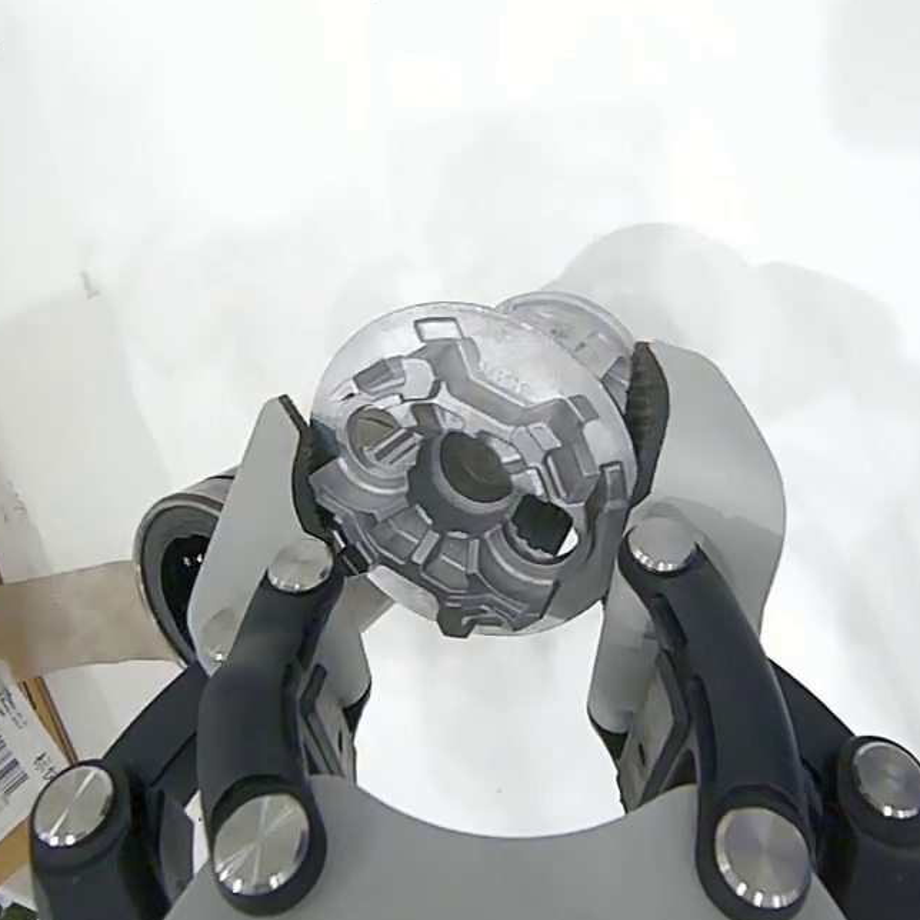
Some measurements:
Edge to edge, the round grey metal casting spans 5.0 centimeters.
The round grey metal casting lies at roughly 10.8 centimeters from the camera.
